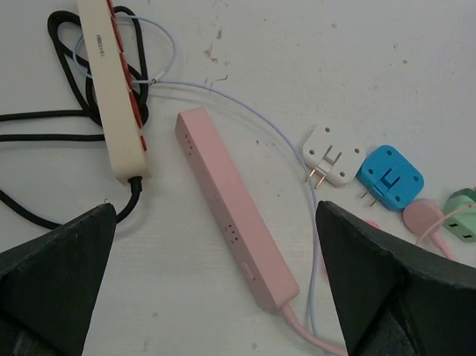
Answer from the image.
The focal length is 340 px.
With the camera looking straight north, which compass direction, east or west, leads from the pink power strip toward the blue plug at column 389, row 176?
east

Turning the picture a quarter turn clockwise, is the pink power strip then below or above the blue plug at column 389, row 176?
above

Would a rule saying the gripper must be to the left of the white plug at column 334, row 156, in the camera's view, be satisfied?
yes

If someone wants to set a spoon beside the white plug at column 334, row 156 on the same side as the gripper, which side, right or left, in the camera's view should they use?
left

